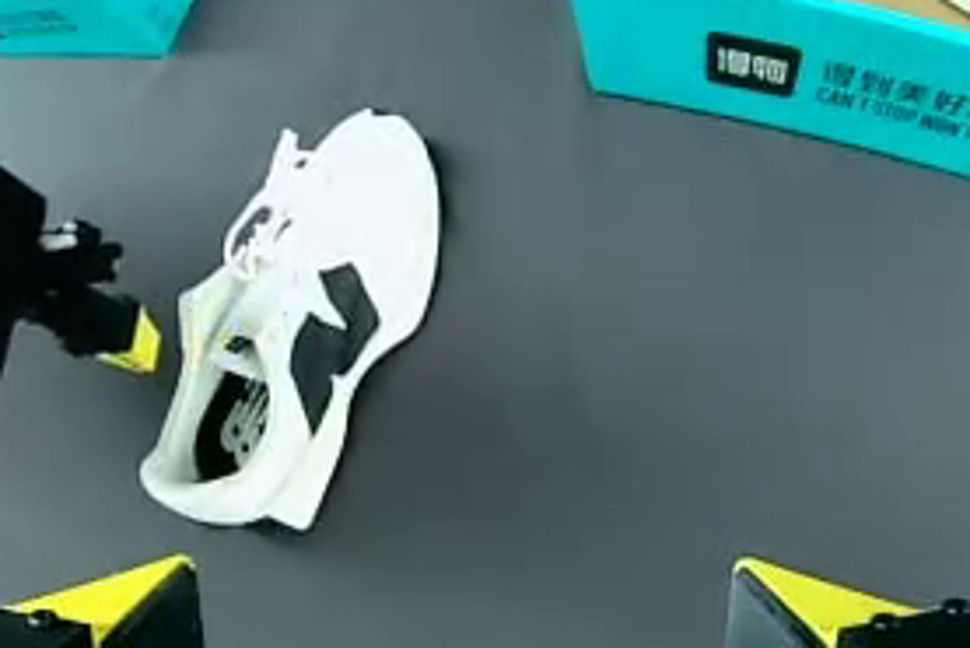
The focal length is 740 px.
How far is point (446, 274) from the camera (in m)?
0.491
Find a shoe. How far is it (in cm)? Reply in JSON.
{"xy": [309, 302], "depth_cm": 43.0}
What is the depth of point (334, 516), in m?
0.471
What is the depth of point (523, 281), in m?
0.476
